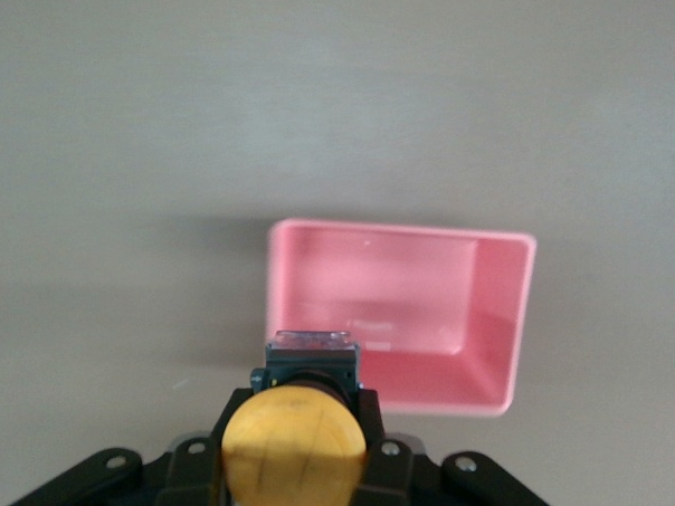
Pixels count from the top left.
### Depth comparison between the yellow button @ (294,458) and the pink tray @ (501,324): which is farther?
The pink tray is the more distant one.

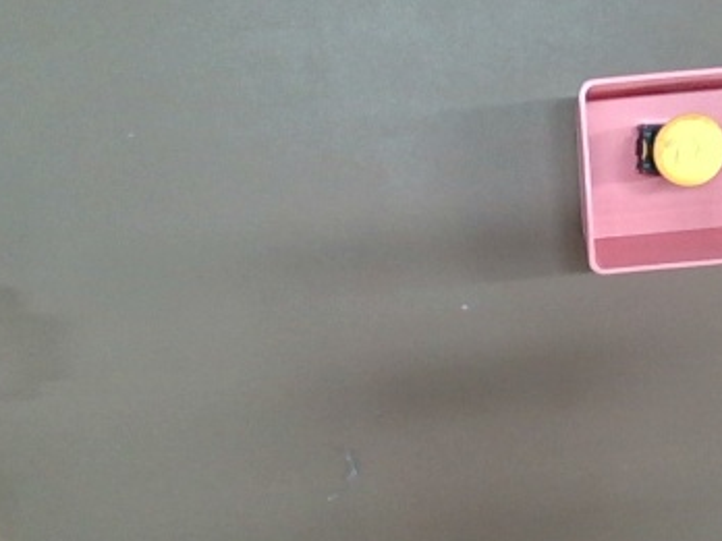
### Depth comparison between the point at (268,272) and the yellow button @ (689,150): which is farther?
The point at (268,272) is the more distant one.

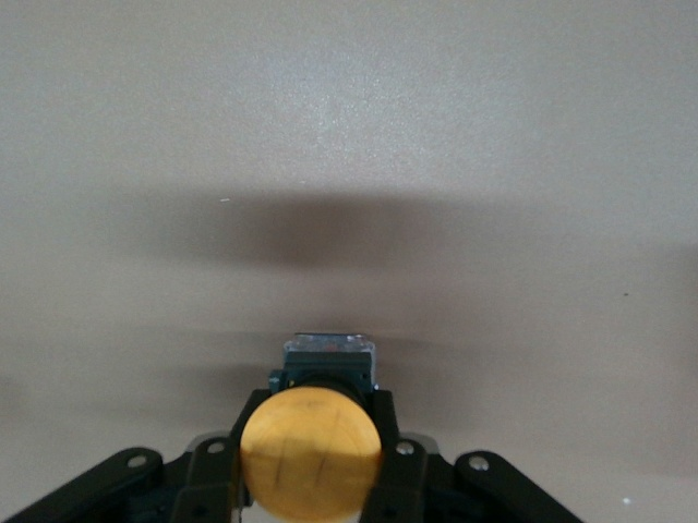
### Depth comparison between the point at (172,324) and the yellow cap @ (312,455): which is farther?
The point at (172,324) is the more distant one.

